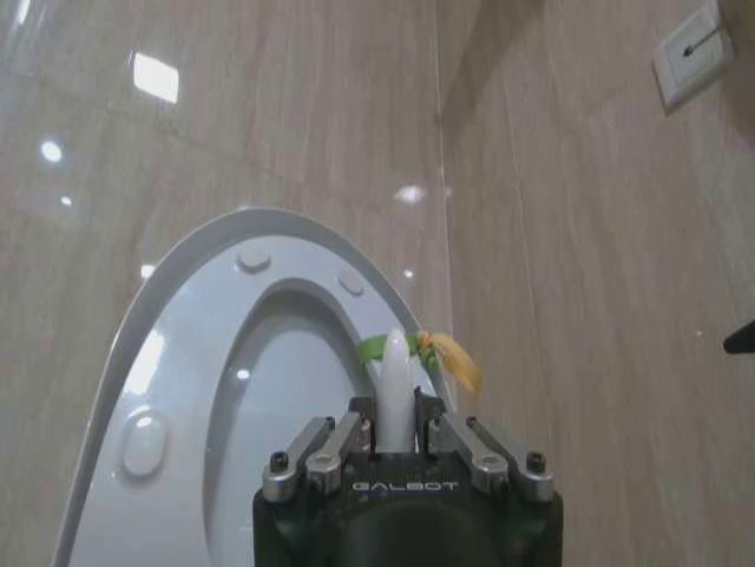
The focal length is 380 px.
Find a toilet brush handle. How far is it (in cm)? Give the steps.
Location: (392, 396)
Opposite edges: (375, 390), (413, 390)
Span in the image = 413 - 375 = 38 px
Actual span ≈ 1.9 cm
Distance from the camera = focal length × actual span / span in the image = 380 × 1.9 / 38 = 19.0 cm
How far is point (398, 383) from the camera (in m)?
0.19
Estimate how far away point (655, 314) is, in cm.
57.4
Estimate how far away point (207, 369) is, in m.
0.38
